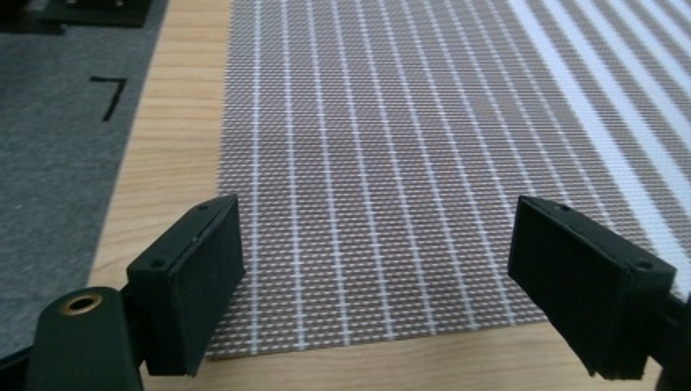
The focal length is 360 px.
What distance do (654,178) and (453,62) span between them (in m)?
0.097

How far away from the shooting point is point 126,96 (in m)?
0.997

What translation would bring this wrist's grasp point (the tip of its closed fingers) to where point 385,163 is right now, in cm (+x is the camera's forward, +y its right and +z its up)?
(2.0, 0.5, 2.0)

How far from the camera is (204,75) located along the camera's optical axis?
0.148 metres

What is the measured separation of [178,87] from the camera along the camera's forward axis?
0.144 m

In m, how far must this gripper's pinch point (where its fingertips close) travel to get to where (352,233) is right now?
0.010

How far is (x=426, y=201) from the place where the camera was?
0.418 feet

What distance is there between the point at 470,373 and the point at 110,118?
44.13 inches

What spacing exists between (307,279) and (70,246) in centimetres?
88.7

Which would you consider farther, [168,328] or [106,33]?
[106,33]

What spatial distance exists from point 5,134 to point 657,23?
4.136 feet

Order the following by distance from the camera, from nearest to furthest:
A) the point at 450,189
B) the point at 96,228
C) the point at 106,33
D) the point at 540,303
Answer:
the point at 540,303, the point at 450,189, the point at 96,228, the point at 106,33

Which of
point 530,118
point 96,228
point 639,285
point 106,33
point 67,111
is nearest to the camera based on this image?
point 639,285

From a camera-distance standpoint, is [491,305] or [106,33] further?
[106,33]

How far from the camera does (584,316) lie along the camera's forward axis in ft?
0.231

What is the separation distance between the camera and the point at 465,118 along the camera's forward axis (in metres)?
0.150

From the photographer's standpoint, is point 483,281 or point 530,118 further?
point 530,118

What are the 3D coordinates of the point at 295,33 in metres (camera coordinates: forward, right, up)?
(0.167, -0.024, 0.077)

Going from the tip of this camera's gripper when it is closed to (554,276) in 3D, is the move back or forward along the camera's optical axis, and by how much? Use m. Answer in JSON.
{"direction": "back", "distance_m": 0.035}

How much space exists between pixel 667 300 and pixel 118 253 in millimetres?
135

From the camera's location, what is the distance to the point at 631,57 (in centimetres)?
18.5

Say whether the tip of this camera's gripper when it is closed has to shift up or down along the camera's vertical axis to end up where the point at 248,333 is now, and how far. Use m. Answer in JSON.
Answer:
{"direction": "down", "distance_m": 0.031}

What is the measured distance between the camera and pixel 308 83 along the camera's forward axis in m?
0.151

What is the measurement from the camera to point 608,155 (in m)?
0.148

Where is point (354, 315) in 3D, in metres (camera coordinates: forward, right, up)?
(0.105, 0.003, -0.035)

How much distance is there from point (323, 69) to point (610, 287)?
13.1 centimetres

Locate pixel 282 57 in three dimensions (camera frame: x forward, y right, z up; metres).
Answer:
(0.158, -0.028, 0.062)
